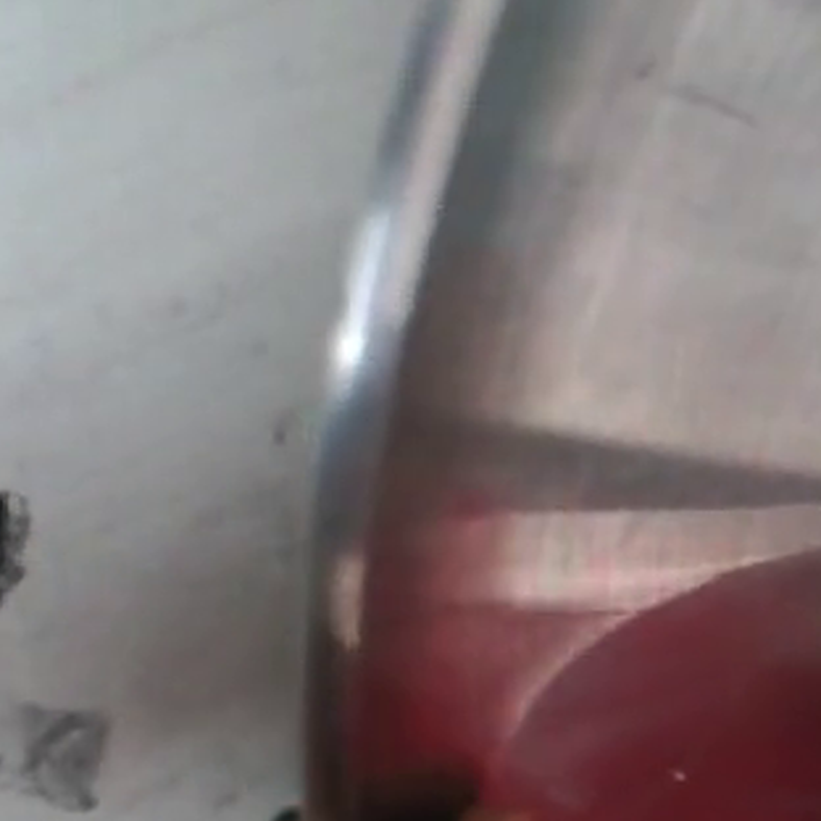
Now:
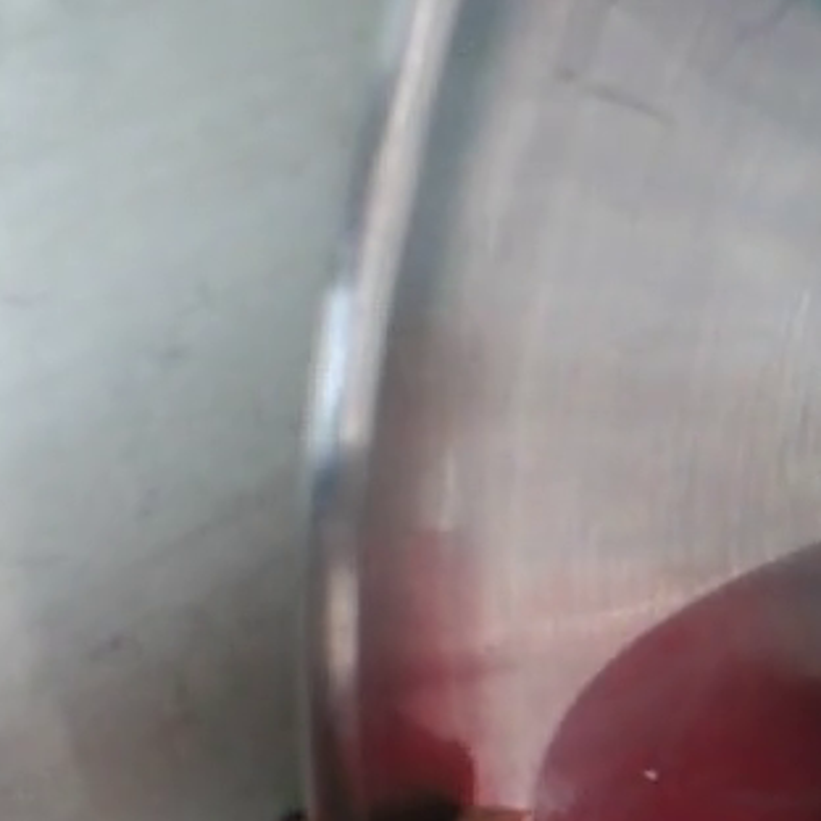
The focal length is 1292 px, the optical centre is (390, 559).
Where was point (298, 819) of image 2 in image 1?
on the gripper
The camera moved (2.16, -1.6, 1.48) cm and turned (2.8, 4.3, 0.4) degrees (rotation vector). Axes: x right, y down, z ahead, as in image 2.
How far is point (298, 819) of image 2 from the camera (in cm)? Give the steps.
In image 1: it moves with the camera, so can't triangulate
Depth by eye ≈ 11.3 cm
